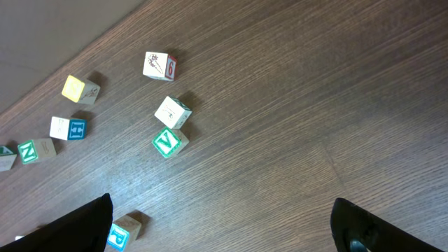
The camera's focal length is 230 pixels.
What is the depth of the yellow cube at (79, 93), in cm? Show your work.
Actual size ≈ 3.3 cm
Edges: (76, 102), (84, 80)
Size in the image = √((84 − 76)² + (102 − 80)²) = 23 px
Distance from the camera = focal length × actual size / size in the image = 230 × 3.3 / 23 = 33.0 cm
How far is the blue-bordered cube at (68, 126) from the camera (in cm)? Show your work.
Actual size ≈ 2.9 cm
Edges: (67, 140), (69, 119)
Size in the image = √((69 − 67)² + (140 − 119)²) = 21 px
Distance from the camera = focal length × actual size / size in the image = 230 × 2.9 / 21 = 31.8 cm
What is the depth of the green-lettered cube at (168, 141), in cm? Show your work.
Actual size ≈ 3.6 cm
Edges: (159, 151), (180, 131)
Size in the image = √((180 − 159)² + (151 − 131)²) = 29 px
Distance from the camera = focal length × actual size / size in the image = 230 × 3.6 / 29 = 28.6 cm
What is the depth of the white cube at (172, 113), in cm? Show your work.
Actual size ≈ 3.6 cm
Edges: (161, 104), (184, 122)
Size in the image = √((184 − 161)² + (122 − 104)²) = 29 px
Distance from the camera = focal length × actual size / size in the image = 230 × 3.6 / 29 = 28.6 cm
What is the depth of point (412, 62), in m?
0.25
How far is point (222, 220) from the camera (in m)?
0.30
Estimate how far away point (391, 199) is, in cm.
25.8
